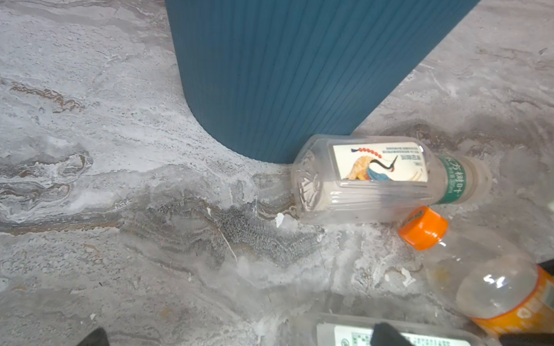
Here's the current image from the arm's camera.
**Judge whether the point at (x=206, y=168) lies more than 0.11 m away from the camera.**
Yes

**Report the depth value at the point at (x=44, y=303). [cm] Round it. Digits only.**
16

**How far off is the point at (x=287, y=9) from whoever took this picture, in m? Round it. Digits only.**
0.13

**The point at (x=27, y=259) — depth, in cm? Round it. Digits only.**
17

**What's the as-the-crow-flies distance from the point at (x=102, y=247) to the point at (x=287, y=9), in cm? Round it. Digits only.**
20

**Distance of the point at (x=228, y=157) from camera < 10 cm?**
No

